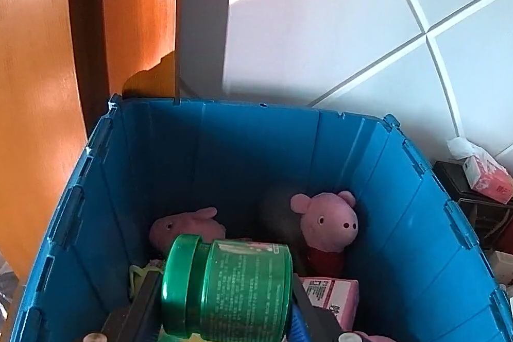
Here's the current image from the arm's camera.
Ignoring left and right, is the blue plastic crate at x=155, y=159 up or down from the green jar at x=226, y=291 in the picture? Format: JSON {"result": "up"}
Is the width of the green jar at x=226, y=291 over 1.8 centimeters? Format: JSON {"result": true}
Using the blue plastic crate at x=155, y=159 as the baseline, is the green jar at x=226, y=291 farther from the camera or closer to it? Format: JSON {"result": "closer"}
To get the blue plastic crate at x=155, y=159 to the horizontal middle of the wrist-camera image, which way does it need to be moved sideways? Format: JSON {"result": "right"}
